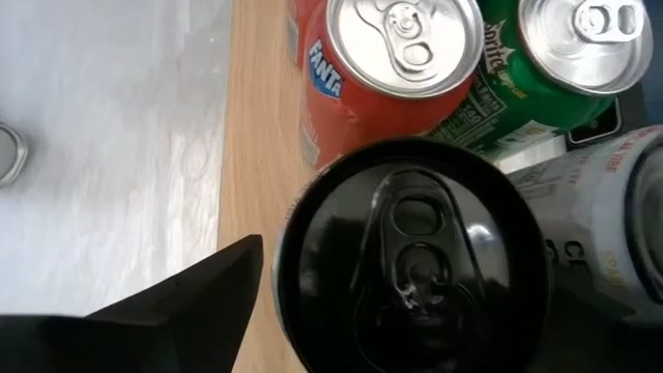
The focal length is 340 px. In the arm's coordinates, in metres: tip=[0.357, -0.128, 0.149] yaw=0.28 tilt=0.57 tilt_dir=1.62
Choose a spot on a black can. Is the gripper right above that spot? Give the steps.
Black can: at (415, 258)
Where the gripper would land: (365, 248)
Error right in the image ≈ 0.005 m
Error up in the image ≈ -0.004 m
Image right, in the arm's axes = (cos(yaw), sin(yaw)) = (cos(0.28), sin(0.28)) = (0.961, 0.276)
Image up, in the arm's axes = (-sin(yaw), cos(yaw)) = (-0.276, 0.961)
Move = error right · image right + error up · image up = 0.005 · (0.961, 0.276) + (-0.004) · (-0.276, 0.961) = (0.006, -0.002) m
New position = tip + move = (0.357, -0.128) + (0.006, -0.002) = (0.363, -0.130) m
Distance to move = √(0.006² + (-0.002)²) = 0.006 m
Lined up (within 0.02 m)? 0.006 < 0.02, so yes
